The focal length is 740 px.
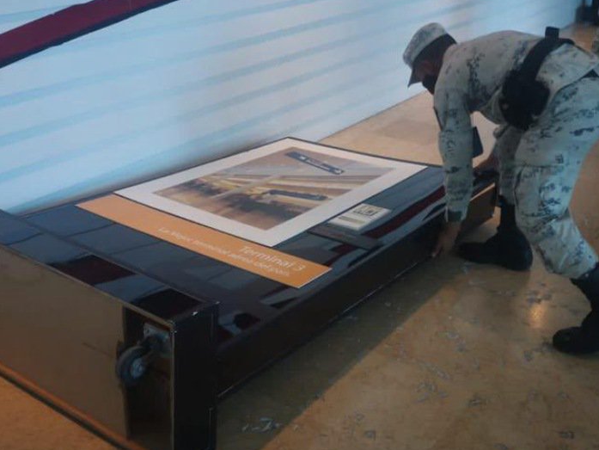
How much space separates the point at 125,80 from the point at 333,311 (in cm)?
113

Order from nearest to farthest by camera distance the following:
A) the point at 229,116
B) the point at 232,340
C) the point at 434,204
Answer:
1. the point at 232,340
2. the point at 434,204
3. the point at 229,116

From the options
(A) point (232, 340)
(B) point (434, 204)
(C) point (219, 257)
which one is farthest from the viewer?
(B) point (434, 204)

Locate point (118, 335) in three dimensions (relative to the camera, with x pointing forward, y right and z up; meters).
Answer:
(1.52, -0.37, -0.23)

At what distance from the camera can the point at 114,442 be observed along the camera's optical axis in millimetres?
1612

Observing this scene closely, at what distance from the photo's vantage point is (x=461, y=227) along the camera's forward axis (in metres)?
2.56

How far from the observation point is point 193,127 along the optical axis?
2.88 metres

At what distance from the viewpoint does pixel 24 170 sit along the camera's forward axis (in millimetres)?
2294

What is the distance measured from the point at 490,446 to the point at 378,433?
0.25 metres

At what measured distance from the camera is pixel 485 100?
79.4 inches

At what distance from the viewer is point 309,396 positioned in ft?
5.98

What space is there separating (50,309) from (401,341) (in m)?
0.93

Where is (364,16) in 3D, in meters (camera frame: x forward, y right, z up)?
(3.75, 0.33, 1.05)

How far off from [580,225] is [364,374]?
129 centimetres

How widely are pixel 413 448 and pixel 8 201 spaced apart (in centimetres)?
142

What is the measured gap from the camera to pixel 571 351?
198 cm

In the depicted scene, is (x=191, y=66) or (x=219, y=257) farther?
(x=191, y=66)

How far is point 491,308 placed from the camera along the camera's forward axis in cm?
222

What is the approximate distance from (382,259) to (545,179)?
501 mm

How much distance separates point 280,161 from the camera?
2882 millimetres

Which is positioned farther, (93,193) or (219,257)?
(93,193)

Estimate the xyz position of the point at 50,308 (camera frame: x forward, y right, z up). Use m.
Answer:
(1.67, -0.55, -0.19)
